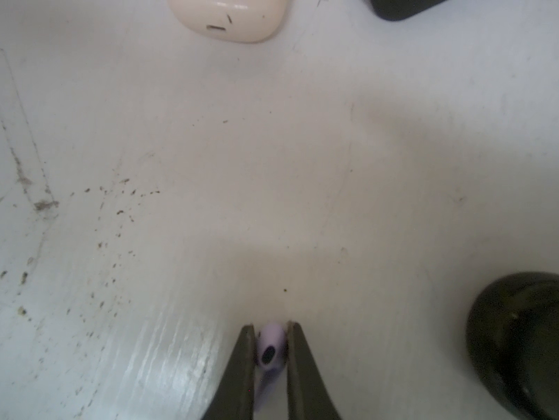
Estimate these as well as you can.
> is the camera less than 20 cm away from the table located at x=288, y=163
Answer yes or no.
yes
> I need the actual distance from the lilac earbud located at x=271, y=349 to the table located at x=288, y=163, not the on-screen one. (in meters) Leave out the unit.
0.070
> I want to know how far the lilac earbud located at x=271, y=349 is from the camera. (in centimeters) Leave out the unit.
8.9
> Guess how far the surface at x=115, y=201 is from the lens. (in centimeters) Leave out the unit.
10.2
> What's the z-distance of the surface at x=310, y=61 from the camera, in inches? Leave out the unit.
4.2
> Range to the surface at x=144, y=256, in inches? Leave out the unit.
3.9
